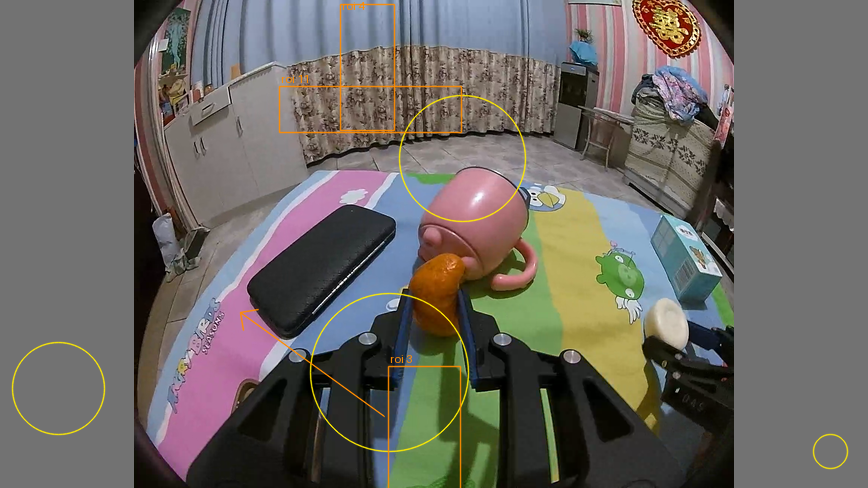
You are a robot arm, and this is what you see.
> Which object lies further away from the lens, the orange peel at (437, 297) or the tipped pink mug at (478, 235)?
the tipped pink mug
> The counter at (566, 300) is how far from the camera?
16.2 cm
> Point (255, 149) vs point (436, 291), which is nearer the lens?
point (436, 291)
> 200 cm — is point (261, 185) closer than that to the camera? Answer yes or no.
yes
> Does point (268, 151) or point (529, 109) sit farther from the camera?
point (529, 109)
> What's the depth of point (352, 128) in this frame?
180.0 cm
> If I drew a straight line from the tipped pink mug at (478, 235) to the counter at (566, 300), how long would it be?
9.5 cm
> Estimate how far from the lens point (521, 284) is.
17.0 cm
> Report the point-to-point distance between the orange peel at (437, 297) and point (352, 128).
209.7 cm
